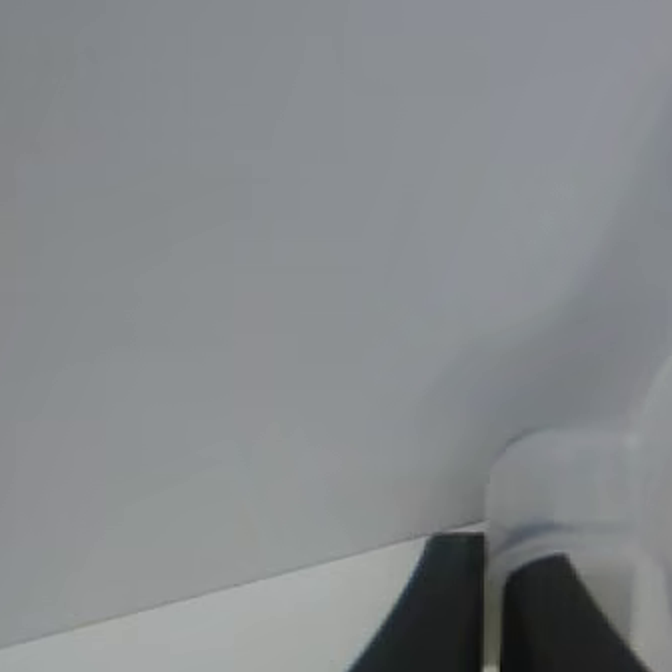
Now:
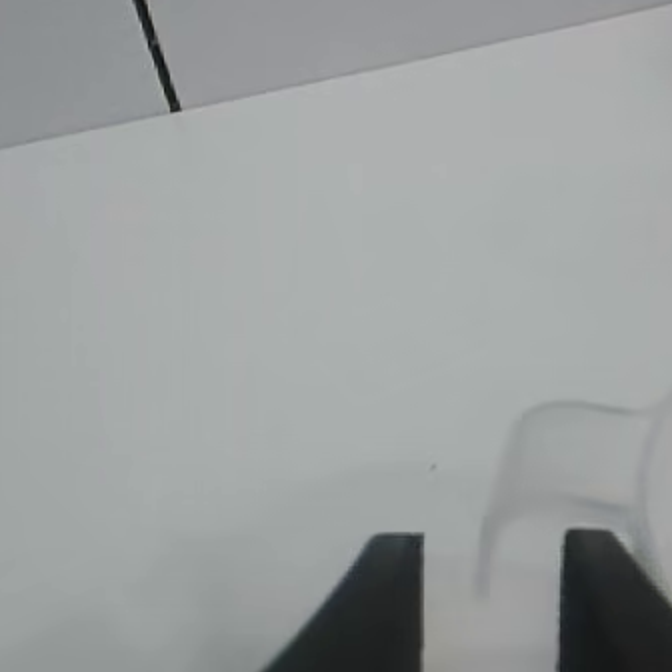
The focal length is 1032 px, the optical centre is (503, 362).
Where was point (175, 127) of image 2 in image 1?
out of view
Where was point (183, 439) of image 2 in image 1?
out of view
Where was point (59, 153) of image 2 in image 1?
out of view
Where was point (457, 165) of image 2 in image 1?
out of view
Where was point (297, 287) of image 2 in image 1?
out of view
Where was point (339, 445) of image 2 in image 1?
out of view
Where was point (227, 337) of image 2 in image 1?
out of view
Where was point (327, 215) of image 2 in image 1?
out of view
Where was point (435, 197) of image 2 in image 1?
out of view
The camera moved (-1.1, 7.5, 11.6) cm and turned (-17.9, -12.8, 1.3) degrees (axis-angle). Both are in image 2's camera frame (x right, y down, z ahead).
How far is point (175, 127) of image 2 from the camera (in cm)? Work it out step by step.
Match in image 1: out of view, so can't triangulate
Depth by eye ≈ 35.7 cm
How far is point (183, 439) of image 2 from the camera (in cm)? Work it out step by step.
Match in image 1: out of view, so can't triangulate
Depth by eye ≈ 24.2 cm
